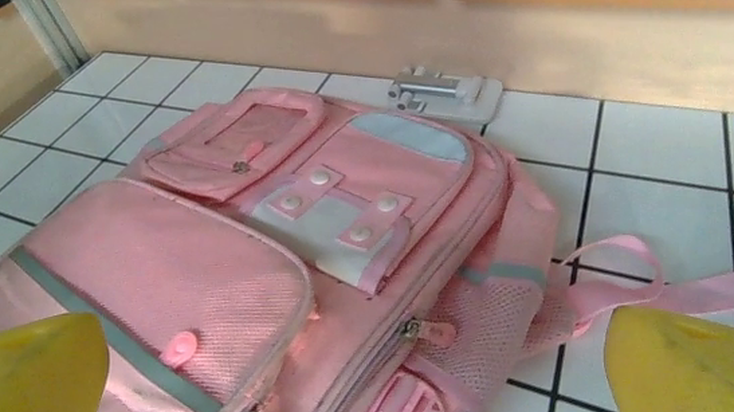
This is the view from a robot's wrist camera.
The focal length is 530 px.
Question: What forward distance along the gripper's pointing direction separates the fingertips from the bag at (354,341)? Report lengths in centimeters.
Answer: 14.5

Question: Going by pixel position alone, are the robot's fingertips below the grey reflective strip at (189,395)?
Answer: no

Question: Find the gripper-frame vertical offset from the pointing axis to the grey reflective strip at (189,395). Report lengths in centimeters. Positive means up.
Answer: -14.9

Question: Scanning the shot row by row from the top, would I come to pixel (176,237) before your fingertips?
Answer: yes

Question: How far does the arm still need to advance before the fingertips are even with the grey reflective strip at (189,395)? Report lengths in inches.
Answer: 4.1

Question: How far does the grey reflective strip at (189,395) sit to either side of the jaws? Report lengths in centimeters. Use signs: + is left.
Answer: +7.5

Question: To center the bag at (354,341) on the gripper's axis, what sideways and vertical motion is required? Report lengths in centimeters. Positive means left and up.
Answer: -0.5, -15.6

